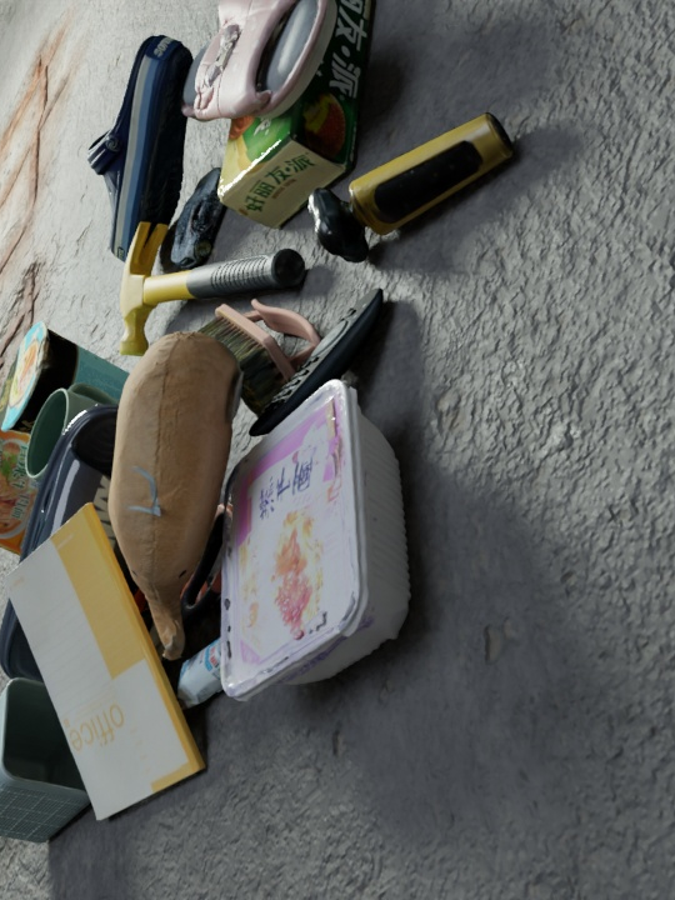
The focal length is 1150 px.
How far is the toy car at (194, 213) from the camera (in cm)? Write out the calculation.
Edge pixels: (215, 168), (184, 270)
Real size across the view ~ 10.4 cm
Size in the image = sqrt((215 - 184)**2 + (270 - 168)**2) = 107 px
Distance from the camera = focal length * real size / size in the image = 1150 * 10.4 / 107 = 111.8 cm
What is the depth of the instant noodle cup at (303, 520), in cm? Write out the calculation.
Edge pixels: (323, 386), (323, 680)
Real size across the view ~ 17.9 cm
Size in the image = 680 - 386 = 294 px
Distance from the camera = focal length * real size / size in the image = 1150 * 17.9 / 294 = 70.0 cm
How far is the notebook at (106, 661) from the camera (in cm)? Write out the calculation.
Edge pixels: (46, 540), (154, 795)
Real size across the view ~ 20.6 cm
Size in the image = sqrt((154 - 46)**2 + (795 - 540)**2) = 277 px
Distance from the camera = focal length * real size / size in the image = 1150 * 20.6 / 277 = 85.5 cm
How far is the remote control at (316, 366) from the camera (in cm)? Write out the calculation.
Edge pixels: (384, 298), (252, 436)
Real size across the view ~ 12.9 cm
Size in the image = sqrt((384 - 252)**2 + (436 - 298)**2) = 191 px
Distance from the camera = focal length * real size / size in the image = 1150 * 12.9 / 191 = 77.7 cm
